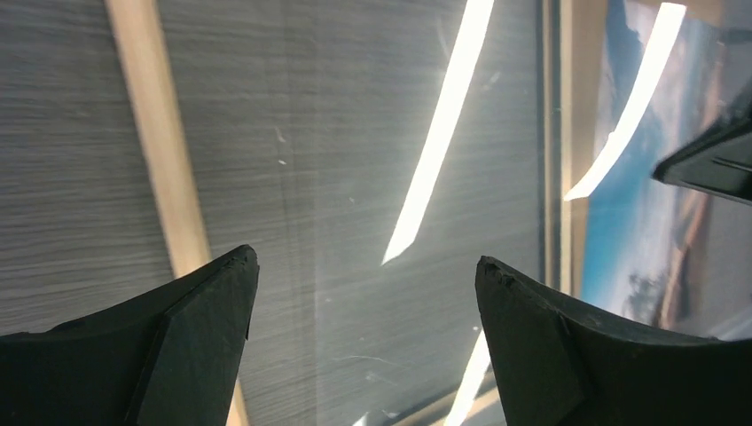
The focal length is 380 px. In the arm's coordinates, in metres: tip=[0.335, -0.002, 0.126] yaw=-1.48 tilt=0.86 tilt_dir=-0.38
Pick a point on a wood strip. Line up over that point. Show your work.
Wood strip: pixel (139, 26)
Going straight down, the gripper lands at: (285, 221)
Offset right in the picture ≈ -0.076 m
Offset up in the picture ≈ 0.107 m
Picture right, in the arm's axes = (cos(yaw), sin(yaw)) = (cos(-1.48), sin(-1.48)) = (0.091, -0.996)
Picture up, in the arm's axes = (-sin(yaw), cos(yaw)) = (0.996, 0.091)
Move = offset right × picture right + offset up × picture up = -0.076 × (0.091, -0.996) + 0.107 × (0.996, 0.091) = (0.100, 0.085) m
New position = tip + move = (0.335, -0.002) + (0.100, 0.085) = (0.435, 0.083) m
Distance to move = √(0.100² + 0.085²) = 0.131 m
Lined up to begin with (within 0.02 m)? 0.131 ≥ 0.02, so no
